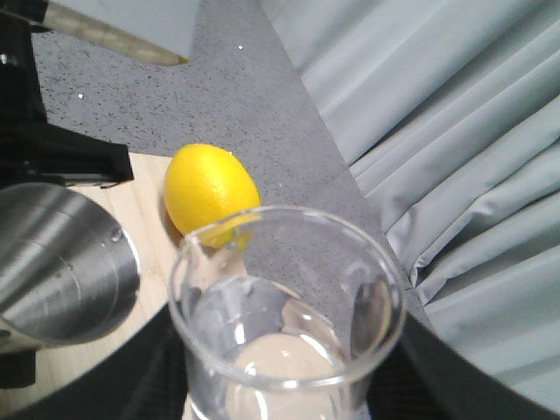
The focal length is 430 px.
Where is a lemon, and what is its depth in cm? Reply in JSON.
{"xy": [208, 187], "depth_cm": 29.2}
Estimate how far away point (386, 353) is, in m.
0.08
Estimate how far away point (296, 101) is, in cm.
67.1
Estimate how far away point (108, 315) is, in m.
0.12
